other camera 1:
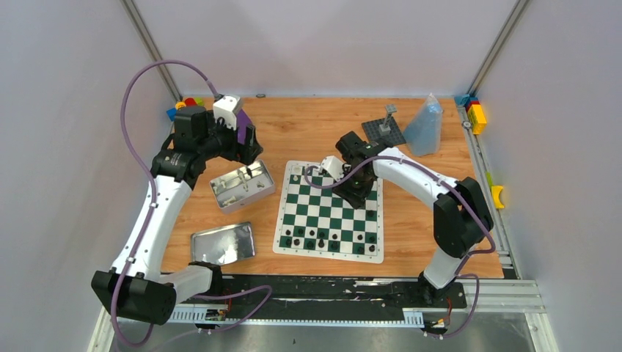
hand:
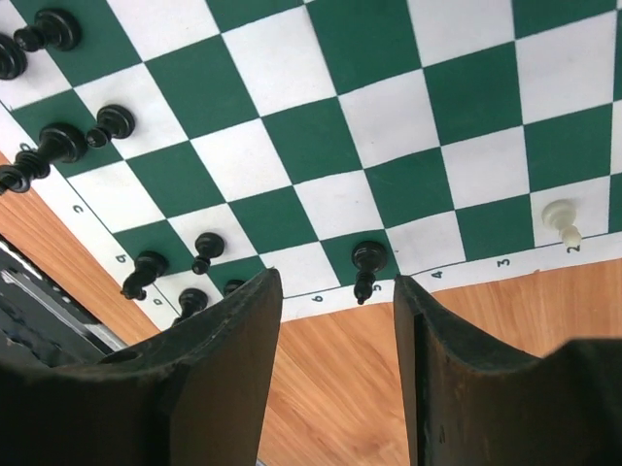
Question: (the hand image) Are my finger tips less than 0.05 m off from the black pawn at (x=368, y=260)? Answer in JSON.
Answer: {"value": false}

